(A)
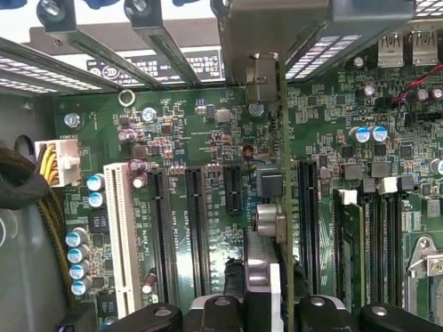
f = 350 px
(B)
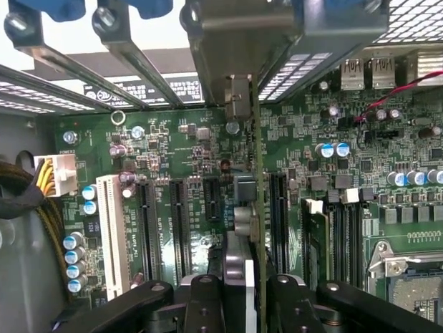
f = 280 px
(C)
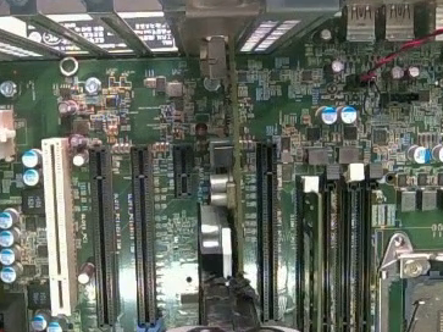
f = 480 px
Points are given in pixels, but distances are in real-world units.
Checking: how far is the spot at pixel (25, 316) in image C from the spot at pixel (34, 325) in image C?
0.7 cm

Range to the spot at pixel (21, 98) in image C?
Around 23.2 cm.

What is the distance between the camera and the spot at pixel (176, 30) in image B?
It's roughly 6.8 cm from the lens.

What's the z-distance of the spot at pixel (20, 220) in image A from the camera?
The spot at pixel (20, 220) in image A sits about 17.4 cm away.

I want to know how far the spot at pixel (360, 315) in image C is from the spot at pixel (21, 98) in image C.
It's about 20.4 cm.

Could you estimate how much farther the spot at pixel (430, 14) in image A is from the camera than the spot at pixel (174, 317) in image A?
Just about 4.8 cm.

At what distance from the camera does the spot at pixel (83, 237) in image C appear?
About 24.2 cm from the camera.

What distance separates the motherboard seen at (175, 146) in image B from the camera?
That's 17.5 cm.

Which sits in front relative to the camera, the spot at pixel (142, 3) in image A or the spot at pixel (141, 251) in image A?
The spot at pixel (142, 3) in image A sits closer.

